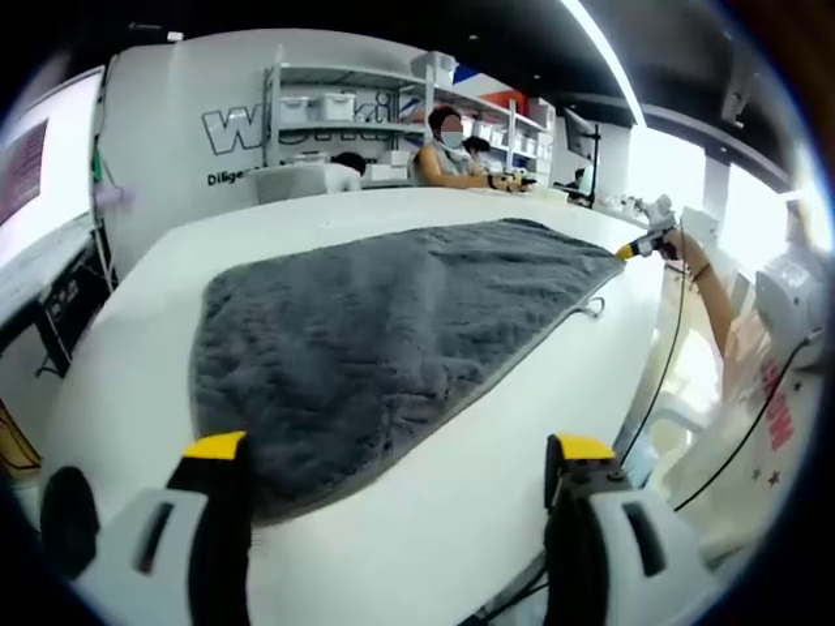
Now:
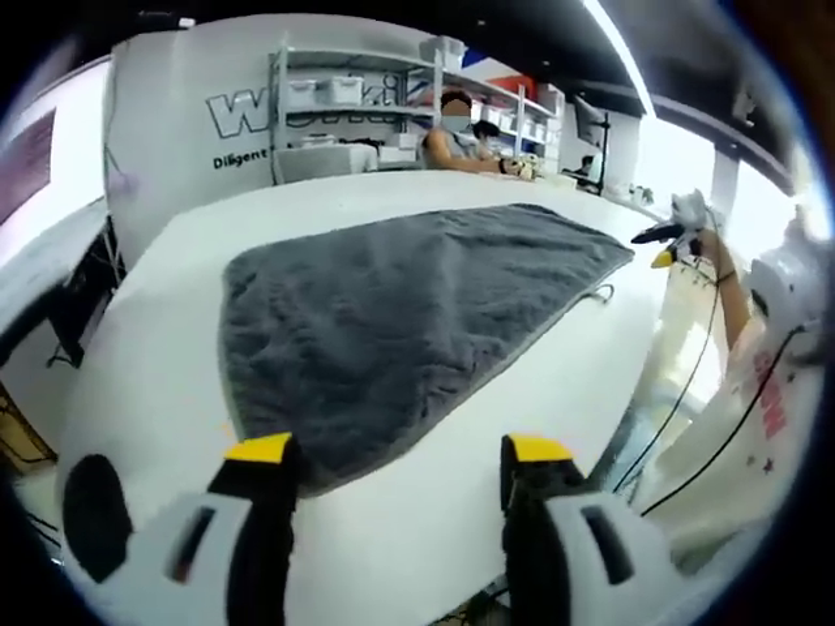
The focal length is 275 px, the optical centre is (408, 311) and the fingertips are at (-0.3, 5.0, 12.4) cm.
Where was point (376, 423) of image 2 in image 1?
[336, 453]
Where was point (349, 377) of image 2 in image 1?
[314, 404]
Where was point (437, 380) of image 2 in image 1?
[403, 409]
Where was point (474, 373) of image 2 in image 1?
[446, 401]
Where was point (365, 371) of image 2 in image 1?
[331, 398]
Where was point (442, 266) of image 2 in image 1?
[421, 286]
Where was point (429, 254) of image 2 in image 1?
[408, 274]
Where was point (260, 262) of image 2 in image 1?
[238, 282]
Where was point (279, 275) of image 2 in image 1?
[256, 295]
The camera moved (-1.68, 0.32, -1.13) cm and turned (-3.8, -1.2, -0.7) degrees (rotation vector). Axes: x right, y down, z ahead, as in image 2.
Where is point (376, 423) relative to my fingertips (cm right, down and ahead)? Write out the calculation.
Match in image 1: (336, 453)
Lens distortion: too large to triangulate
Estimated depth ≈ 13.4 cm
Right of the camera ≈ -1.6 cm
Down from the camera ≈ 5.8 cm
Offset = (right, down, depth) - fingertips = (-1.6, 5.8, 13.4) - (-0.3, 5.0, 12.4) = (-1.3, 0.8, 1.0) cm
Between the fingers? maybe
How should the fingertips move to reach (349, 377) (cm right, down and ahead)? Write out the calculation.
Match in image 1: (314, 404)
Lens distortion: too large to triangulate
Estimated depth ≈ 15.9 cm
Right of the camera = (x - centre x) * depth / focal length = (349 - 408) * 15.9 / 275 = -3.4 cm
Down from the camera = (y - centre y) * depth / focal length = (377 - 311) * 15.9 / 275 = 3.8 cm
Offset = (right, down, depth) - fingertips = (-3.4, 3.8, 15.9) - (-0.3, 5.0, 12.4) = (-3.1, -1.2, 3.5) cm
Between the fingers? no
